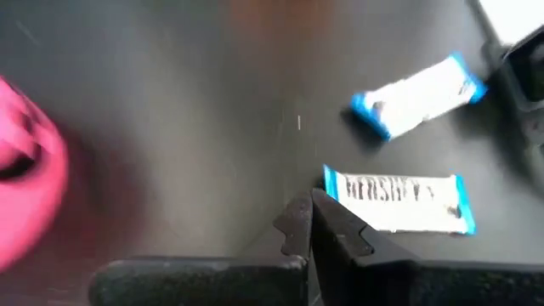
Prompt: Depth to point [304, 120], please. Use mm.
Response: 167 mm

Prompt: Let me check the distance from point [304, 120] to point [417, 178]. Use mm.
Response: 74 mm

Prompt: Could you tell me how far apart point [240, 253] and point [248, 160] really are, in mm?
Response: 50 mm

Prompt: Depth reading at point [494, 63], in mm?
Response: 185 mm

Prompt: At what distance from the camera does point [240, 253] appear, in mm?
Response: 137 mm

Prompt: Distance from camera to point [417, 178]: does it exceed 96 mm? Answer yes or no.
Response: yes

